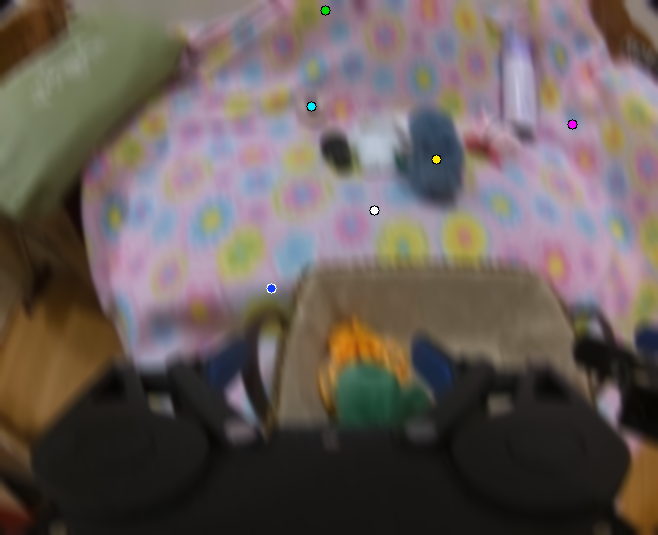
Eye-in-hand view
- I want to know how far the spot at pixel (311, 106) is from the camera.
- Around 18.5 in.
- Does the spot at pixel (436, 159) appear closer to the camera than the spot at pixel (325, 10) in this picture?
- Yep.
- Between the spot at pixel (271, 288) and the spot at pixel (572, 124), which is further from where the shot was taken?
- The spot at pixel (572, 124).
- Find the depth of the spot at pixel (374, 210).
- Around 12.2 in.
